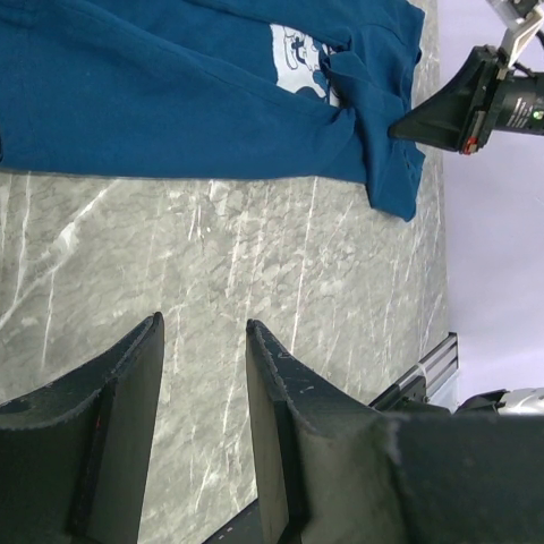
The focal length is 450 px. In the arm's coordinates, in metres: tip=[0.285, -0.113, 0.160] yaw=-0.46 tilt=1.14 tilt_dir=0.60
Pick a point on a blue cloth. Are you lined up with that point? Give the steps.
Blue cloth: pixel (108, 87)
Spot straight below the gripper: (22, 309)
Gap right in the image: about 0.044 m
Gap up in the image: about 0.140 m
Image right, in the arm's axes = (cos(yaw), sin(yaw)) = (cos(-0.46), sin(-0.46)) = (0.896, -0.444)
Image up, in the arm's axes = (-sin(yaw), cos(yaw)) = (0.444, 0.896)
Move = gap right * image right + gap up * image up = 0.044 * (0.896, -0.444) + 0.140 * (0.444, 0.896) = (0.102, 0.106) m
New position = tip + move = (0.285, -0.113) + (0.102, 0.106) = (0.387, -0.007) m
Length of the move = sqrt(0.102^2 + 0.106^2) = 0.147 m
Lined up (within 0.02 m)? 0.147 >= 0.02, so no
